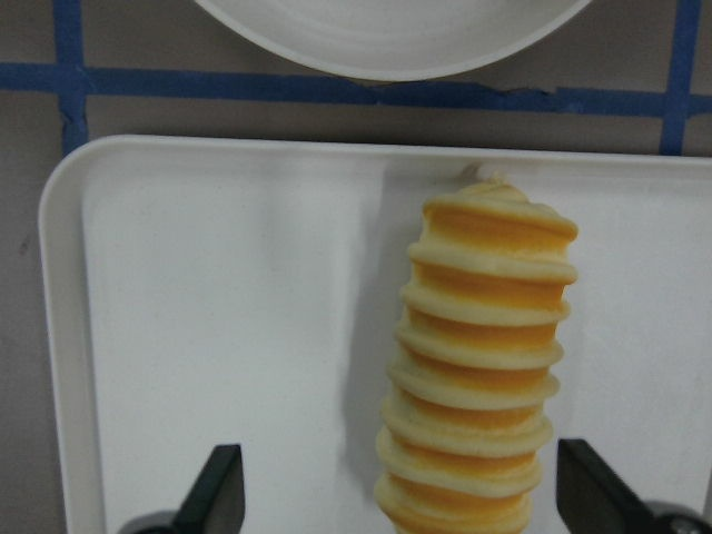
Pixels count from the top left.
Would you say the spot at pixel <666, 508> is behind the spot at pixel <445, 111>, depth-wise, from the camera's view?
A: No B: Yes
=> B
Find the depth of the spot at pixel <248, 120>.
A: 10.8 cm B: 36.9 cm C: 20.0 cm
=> C
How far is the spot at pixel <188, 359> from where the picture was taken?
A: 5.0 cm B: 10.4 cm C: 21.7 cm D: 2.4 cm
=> C
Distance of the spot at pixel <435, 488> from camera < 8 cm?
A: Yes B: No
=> B
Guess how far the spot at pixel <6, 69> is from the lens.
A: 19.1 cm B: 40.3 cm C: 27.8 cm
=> A
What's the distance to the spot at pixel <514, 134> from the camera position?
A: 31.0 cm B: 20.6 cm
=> B
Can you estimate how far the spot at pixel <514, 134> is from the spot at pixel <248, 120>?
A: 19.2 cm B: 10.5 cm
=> B
